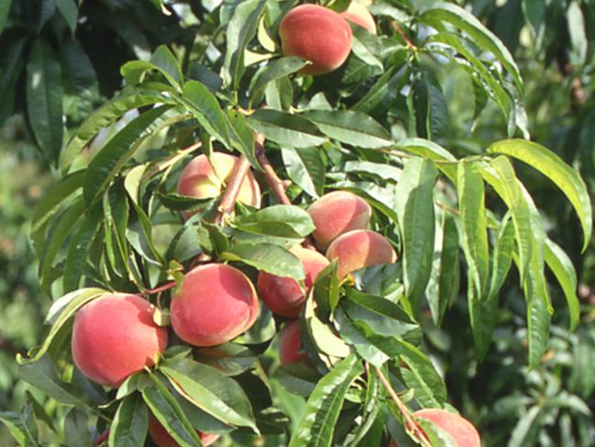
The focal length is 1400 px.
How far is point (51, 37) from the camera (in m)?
1.460
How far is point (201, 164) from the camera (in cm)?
112.6
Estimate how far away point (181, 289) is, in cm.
101.3
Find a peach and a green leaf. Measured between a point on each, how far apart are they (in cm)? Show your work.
Peach: at (115, 338), depth ≈ 99.7 cm
Green leaf: at (416, 225), depth ≈ 103.9 cm
Gap in the image plane ≈ 23.2 cm
Depth gap = 103.9 - 99.7 = 4.2 cm
Distance = √(gap in the image plane² + depth gap²) = √(23.2² + 4.2²) = 23.6 cm
